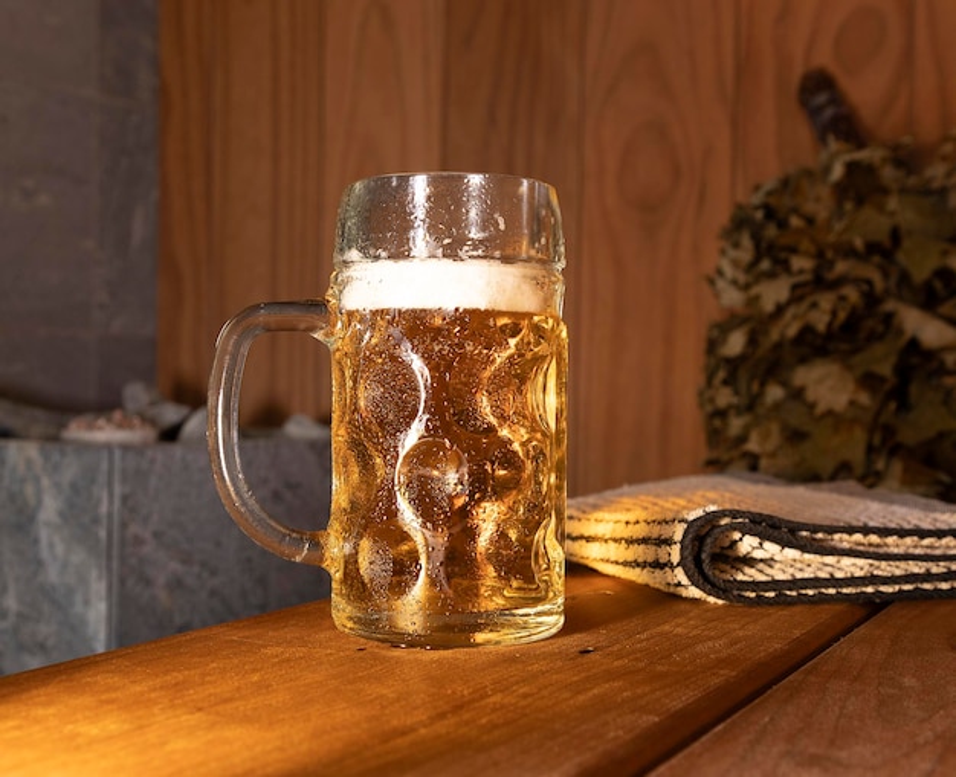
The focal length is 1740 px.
**Question:** What's the range from the camera to the glass beer mug located at (429, 411)?
Options: 45 cm | 72 cm
**Answer:** 72 cm

**Question:** What distance is the mug handle located at (228, 425) from the camera at?
Options: 38 cm | 285 cm | 145 cm | 74 cm
**Answer:** 74 cm

**Question:** Camera distance of the surface at (406, 408)?
Options: 72 cm | 202 cm | 43 cm | 121 cm
**Answer:** 72 cm

